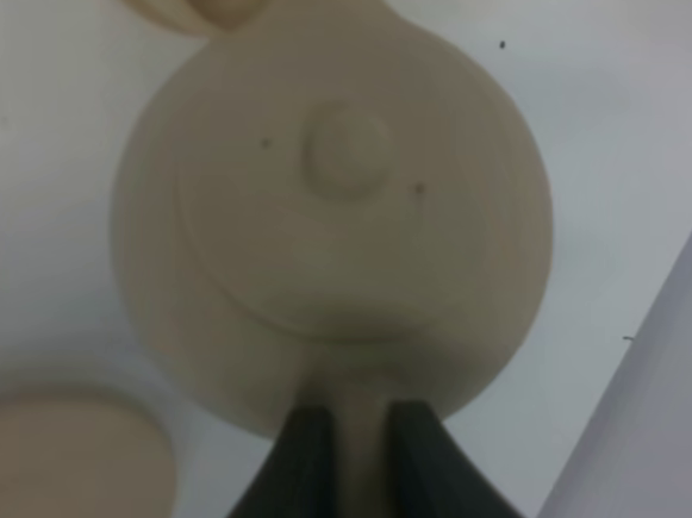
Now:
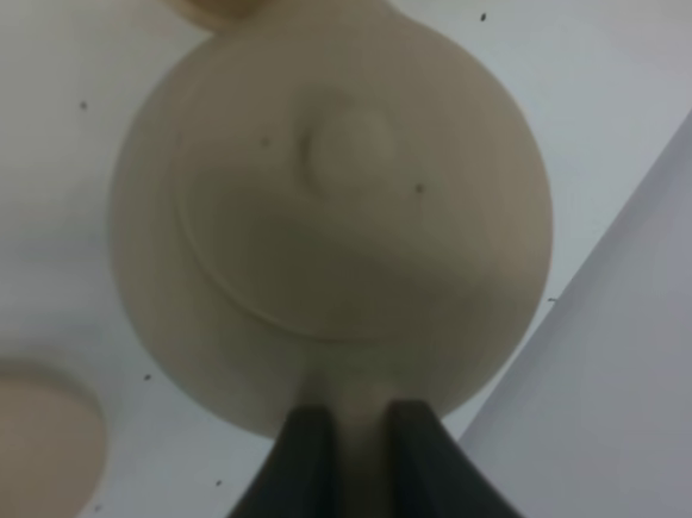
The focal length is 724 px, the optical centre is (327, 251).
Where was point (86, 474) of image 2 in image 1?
[154, 506]
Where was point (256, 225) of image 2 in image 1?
[274, 219]
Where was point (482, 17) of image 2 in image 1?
[501, 44]
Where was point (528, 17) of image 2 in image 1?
[549, 43]
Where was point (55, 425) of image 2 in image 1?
[121, 452]
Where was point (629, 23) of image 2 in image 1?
[659, 44]
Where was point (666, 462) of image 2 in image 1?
out of view
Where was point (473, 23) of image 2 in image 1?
[492, 51]
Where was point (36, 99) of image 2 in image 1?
[87, 137]
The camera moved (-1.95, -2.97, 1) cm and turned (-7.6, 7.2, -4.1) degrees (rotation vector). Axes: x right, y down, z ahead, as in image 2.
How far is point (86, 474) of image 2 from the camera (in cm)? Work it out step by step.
In image 1: (154, 506)
Lens distortion: small
Corrected for the turn = (154, 506) rotated by (7.6, -7.2, 4.1) degrees = (48, 394)
Disparity in y = 394 - 474 = -80 px
Pixels from centre = 394 - 251 = 143 px
Depth = (focal length * move down - pixels from centre * move ahead) / disparity = (724 * (-2.97) - 143 * 1) / (-80) = (-2150.28 - 143) / (-80) = -2293.28 / (-80) = 28.7 cm
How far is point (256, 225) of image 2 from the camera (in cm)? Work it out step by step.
In image 1: (274, 219)
Lens distortion: small
Corrected for the turn = (274, 219) rotated by (7.6, -7.2, 4.1) degrees = (186, 113)
Disparity in y = 113 - 225 = -112 px
Pixels from centre = 113 - 251 = -138 px
Depth = (focal length * move down - pixels from centre * move ahead) / disparity = (724 * (-2.97) - (-138) * 1) / (-112) = (-2150.28 - (-138)) / (-112) = -2012.28 / (-112) = 18.0 cm
